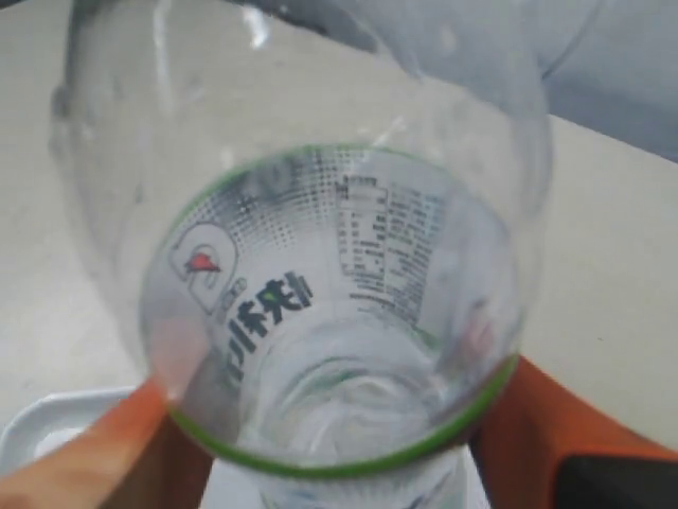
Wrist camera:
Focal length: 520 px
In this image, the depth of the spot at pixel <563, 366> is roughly 33 centimetres.
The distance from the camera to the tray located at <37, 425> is 29 centimetres.
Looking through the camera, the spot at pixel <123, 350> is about 33 centimetres away.
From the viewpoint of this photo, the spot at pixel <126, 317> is 34 centimetres away.
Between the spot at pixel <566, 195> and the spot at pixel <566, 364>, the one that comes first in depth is the spot at pixel <566, 364>.
